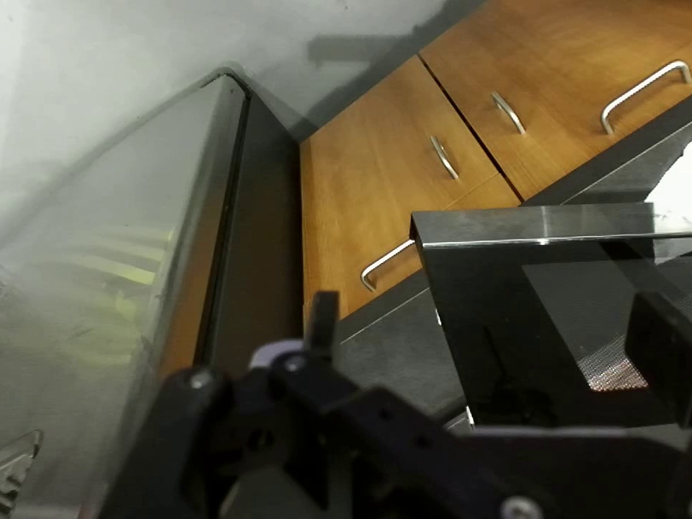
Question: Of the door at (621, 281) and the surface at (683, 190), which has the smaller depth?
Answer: Between the door at (621, 281) and the surface at (683, 190), the lens is nearest to the door at (621, 281).

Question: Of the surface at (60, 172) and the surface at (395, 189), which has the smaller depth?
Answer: Between the surface at (60, 172) and the surface at (395, 189), the lens is nearest to the surface at (395, 189).

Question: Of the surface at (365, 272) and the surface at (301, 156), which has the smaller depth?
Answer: Between the surface at (365, 272) and the surface at (301, 156), the lens is nearest to the surface at (365, 272).

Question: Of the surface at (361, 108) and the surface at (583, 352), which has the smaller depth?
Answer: Between the surface at (361, 108) and the surface at (583, 352), the lens is nearest to the surface at (583, 352).

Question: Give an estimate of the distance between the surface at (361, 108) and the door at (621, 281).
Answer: Between the surface at (361, 108) and the door at (621, 281), the distance is 98.4 cm.

